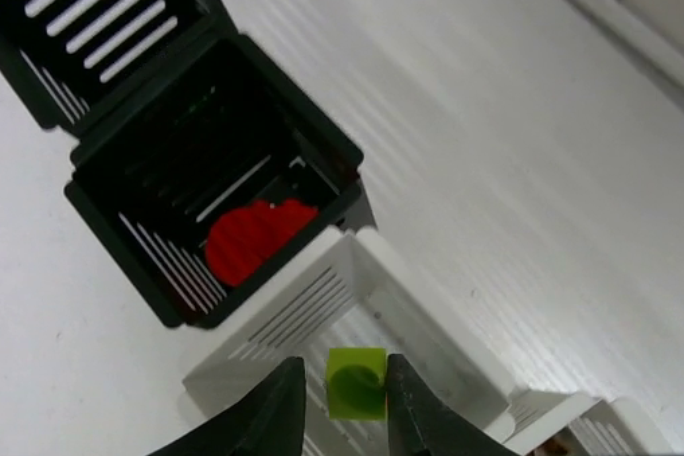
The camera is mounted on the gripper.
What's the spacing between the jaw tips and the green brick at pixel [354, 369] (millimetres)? Approximately 6 millimetres
